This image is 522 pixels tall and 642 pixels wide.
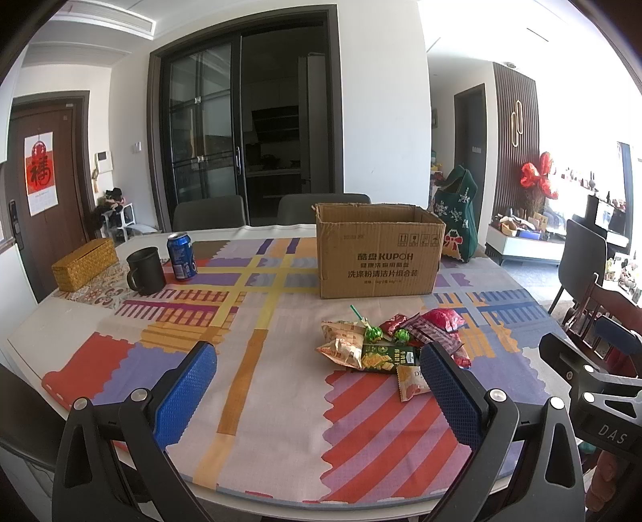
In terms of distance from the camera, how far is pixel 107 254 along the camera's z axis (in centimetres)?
65.3

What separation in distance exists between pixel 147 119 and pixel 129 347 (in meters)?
2.054

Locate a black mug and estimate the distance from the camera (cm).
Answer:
(146, 270), 47.2 cm

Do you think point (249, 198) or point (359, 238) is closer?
point (359, 238)

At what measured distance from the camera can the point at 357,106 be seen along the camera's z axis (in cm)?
130.5

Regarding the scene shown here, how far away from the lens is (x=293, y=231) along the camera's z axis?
867 mm

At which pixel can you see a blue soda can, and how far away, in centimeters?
(182, 255), 52.3 centimeters

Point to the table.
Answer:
(48, 317)

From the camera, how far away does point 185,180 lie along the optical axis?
1.742 m

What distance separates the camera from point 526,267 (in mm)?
2068

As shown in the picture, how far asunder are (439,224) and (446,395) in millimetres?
382

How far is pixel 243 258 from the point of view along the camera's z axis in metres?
0.660

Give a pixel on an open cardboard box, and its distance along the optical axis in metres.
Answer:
(377, 250), 0.418 metres

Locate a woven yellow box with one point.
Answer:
[84,262]

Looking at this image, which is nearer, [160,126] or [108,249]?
[108,249]

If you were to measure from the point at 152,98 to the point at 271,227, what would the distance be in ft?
5.785

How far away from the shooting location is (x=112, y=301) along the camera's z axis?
18.24 inches

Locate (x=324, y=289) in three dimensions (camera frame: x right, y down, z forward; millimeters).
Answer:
(11, 30, 457)

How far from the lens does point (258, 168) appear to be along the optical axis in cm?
354.9

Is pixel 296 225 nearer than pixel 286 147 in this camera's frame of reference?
Yes

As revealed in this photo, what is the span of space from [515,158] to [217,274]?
298.1 centimetres

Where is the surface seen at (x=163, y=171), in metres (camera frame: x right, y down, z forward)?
(-1.305, -0.859, 1.666)
